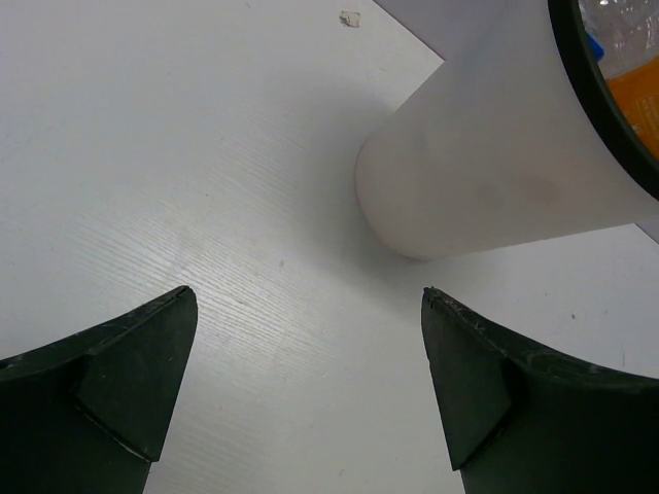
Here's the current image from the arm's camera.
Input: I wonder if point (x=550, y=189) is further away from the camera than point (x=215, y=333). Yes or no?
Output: no
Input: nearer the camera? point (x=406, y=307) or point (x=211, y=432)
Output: point (x=211, y=432)
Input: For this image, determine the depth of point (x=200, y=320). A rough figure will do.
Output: 13 inches
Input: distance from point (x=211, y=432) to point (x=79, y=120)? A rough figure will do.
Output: 11 inches
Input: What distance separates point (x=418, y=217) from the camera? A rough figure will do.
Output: 14 inches
